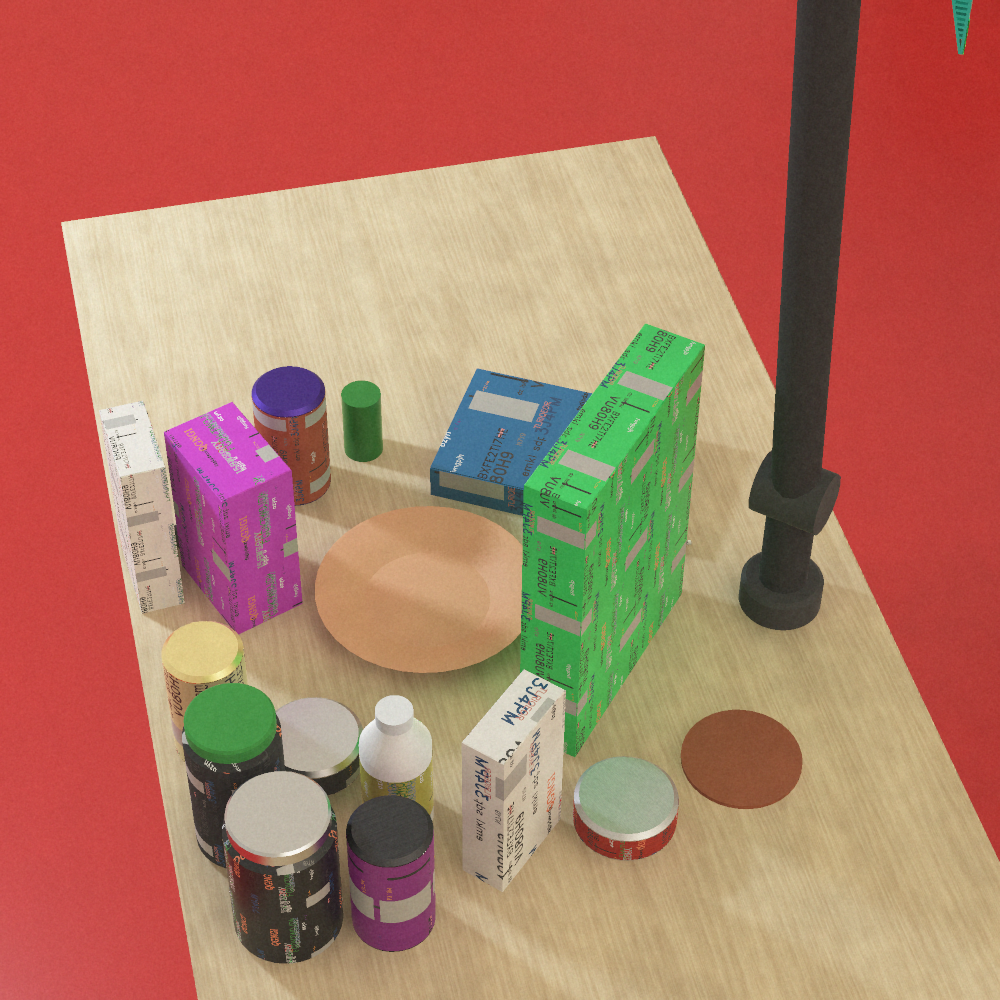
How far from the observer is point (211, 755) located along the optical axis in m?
1.755

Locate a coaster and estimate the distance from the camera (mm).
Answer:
(741, 759), 1937 mm

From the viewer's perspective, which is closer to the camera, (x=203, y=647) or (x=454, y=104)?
(x=203, y=647)

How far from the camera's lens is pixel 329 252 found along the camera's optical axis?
2.396 meters

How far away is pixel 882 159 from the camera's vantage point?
3.622 m

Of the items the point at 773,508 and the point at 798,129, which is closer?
the point at 798,129

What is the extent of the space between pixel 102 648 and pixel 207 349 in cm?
74.1

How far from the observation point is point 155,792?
2.763m

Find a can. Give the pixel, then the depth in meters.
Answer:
[295, 426], 2.066 meters

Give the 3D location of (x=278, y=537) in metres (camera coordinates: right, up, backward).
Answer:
(-0.189, -0.032, -1.982)

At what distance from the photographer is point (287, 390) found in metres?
2.074

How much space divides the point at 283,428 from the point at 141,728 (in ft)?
2.859

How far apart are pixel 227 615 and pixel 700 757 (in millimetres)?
433

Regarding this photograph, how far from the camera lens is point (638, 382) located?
1.822 meters

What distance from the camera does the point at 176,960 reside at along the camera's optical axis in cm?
260.1

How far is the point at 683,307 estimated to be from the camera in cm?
234.0

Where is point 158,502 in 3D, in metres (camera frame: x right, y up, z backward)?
(-0.289, -0.002, -1.961)

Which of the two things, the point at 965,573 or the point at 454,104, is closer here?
the point at 965,573

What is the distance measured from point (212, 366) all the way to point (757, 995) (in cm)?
85.7
